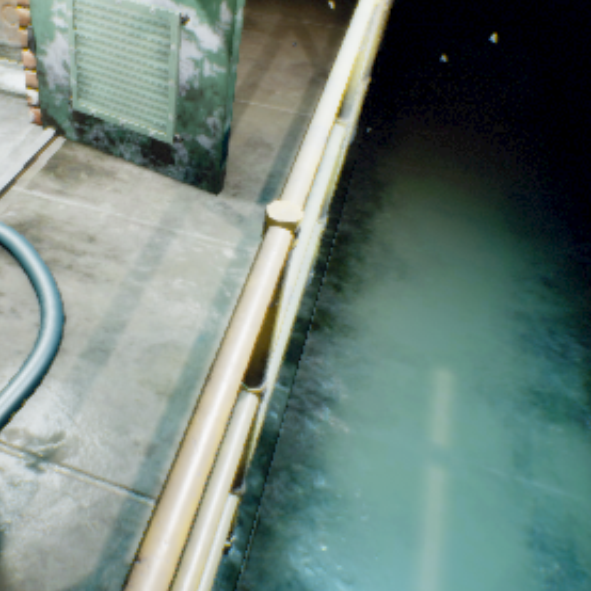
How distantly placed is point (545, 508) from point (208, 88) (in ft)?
8.26

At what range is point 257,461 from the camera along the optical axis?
3.32m

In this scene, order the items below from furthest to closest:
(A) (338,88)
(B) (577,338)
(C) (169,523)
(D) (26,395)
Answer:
(B) (577,338)
(D) (26,395)
(A) (338,88)
(C) (169,523)

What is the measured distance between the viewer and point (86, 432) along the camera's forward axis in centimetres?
228

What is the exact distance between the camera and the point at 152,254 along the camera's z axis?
2.93 metres

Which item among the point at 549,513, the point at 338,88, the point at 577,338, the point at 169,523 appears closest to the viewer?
the point at 169,523

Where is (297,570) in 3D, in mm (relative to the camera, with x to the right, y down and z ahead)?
(-26, 1181, 3142)

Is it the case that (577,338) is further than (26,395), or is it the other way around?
(577,338)

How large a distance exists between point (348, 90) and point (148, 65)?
1018 mm

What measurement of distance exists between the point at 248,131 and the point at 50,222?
129 centimetres

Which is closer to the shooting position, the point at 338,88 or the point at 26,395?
the point at 338,88

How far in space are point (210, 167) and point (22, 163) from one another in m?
0.94

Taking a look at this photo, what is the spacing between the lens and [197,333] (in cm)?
266

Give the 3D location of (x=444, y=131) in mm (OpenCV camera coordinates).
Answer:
(1189, -1398, 5954)

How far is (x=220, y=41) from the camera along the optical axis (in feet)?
8.95

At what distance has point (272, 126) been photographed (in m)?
3.79

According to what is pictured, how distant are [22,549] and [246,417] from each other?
3.07 ft

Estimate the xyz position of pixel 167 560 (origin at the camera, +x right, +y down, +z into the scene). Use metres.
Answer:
(-0.16, 0.31, 0.81)

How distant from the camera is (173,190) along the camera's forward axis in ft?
10.7

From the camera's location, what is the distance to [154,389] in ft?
8.03

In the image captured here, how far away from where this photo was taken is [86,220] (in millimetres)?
3009

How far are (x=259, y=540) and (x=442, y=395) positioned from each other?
4.40 feet
